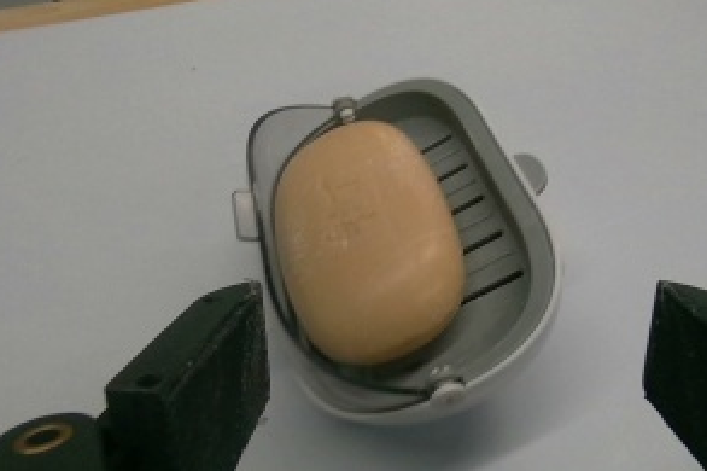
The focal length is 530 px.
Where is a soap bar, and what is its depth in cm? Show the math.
Position in the image: (363, 228)
Opposite edges: (283, 270), (450, 215)
Size in pixels = √((450 - 283)² + (270 - 215)²) = 176 px
Real size ≈ 5.4 cm
Depth = focal length · real size / size in pixels = 530 · 5.4 / 176 = 16.3 cm
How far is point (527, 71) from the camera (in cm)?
30.9
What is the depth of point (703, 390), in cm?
8.4
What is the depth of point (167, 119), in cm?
27.0
